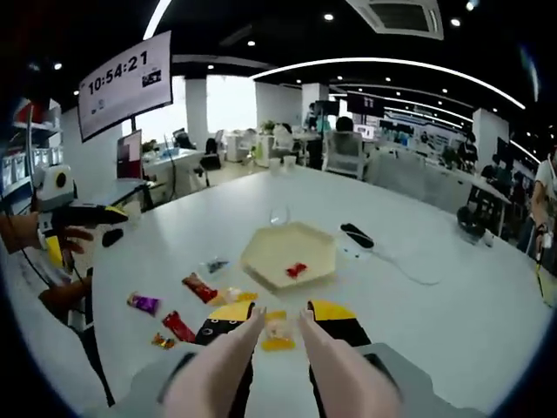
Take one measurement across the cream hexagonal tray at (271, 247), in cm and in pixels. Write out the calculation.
Physical span ≈ 21.5 cm
Opposite edges: (241, 263), (336, 247)
Apparent span = √((336 - 241)² + (263 - 247)²) = 96 px
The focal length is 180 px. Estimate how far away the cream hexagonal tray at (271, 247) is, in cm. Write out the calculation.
Depth = focal length · physical span / apparent span = 180 · 21.5 / 96 = 40.3 cm
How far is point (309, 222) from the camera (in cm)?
55.6
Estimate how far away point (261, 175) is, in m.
1.005
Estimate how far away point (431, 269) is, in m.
0.344
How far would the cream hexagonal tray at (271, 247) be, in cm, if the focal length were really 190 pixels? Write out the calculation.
Depth = focal length · physical span / apparent span = 190 · 21.5 / 96 = 42.6 cm
